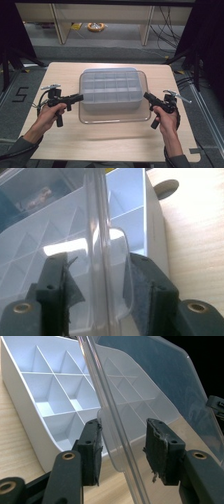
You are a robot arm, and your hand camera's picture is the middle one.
Operator: Can you tell how far the box near column 131, row 193 is from the camera (centimetres)?
Robot: 33.3 cm
Operator: Between the point at column 186, row 214 and the point at column 179, row 177, what's closest to the camera?
Robot: The point at column 186, row 214
Operator: closer to camera: the point at column 214, row 180 or the point at column 46, row 300?
Robot: The point at column 46, row 300
Operator: Which is nearest the camera out of the point at column 117, row 177 and the point at column 44, row 295?
Robot: The point at column 44, row 295
Operator: How much is the distance from the box near column 131, row 193 to the point at column 46, row 300 (centimetres)?
Robot: 28.2 cm
Operator: What is the distance between the camera and the point at column 59, row 265 (centimetres)?
Robot: 9.2 cm
